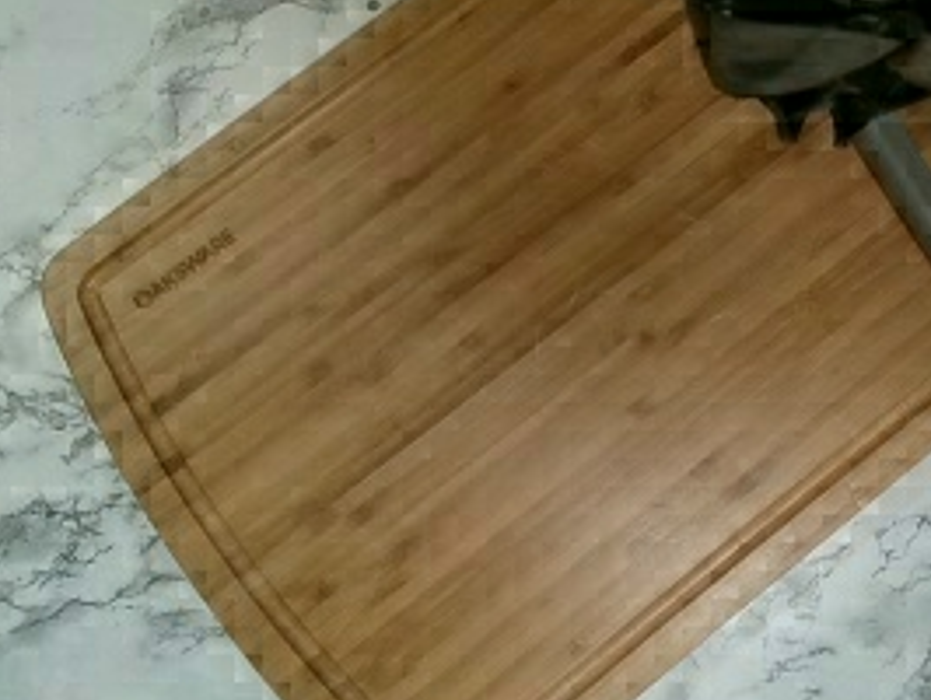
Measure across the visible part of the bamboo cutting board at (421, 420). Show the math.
True size ≈ 30.3 cm
Endpoints: (202, 584), (788, 147)
Size in pixels = √((788 − 202)² + (584 − 147)²) = 731 px
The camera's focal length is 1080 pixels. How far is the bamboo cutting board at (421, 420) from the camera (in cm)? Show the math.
Depth = focal length × true size / size in pixels = 1080 × 30.3 / 731 = 44.8 cm
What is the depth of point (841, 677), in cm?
44.5
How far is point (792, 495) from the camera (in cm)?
43.8
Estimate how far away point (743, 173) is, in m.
0.462
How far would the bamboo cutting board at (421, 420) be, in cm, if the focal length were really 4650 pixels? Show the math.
Depth = focal length × true size / size in pixels = 4650 × 30.3 / 731 = 192.7 cm
